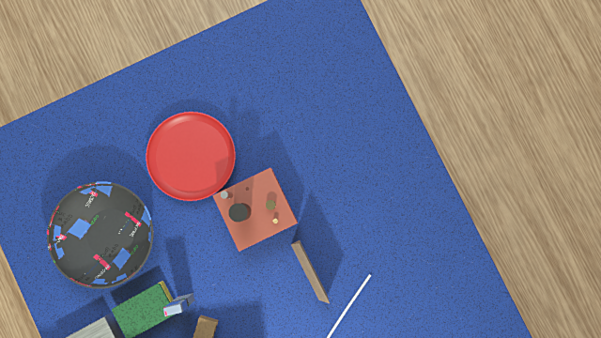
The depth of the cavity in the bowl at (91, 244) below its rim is 4 cm.
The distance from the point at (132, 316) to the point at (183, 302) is 11 cm.
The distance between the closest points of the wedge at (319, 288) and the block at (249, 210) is 3 cm.
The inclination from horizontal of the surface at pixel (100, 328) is 0 deg.
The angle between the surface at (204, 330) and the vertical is 90 deg.
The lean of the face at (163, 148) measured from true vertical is 90 deg.
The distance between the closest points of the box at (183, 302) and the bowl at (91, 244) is 7 cm.
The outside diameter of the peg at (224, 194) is 1 cm.
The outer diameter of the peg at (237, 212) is 3 cm.
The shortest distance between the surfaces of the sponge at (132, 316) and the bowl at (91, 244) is 3 cm.
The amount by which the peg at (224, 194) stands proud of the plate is 5 cm.
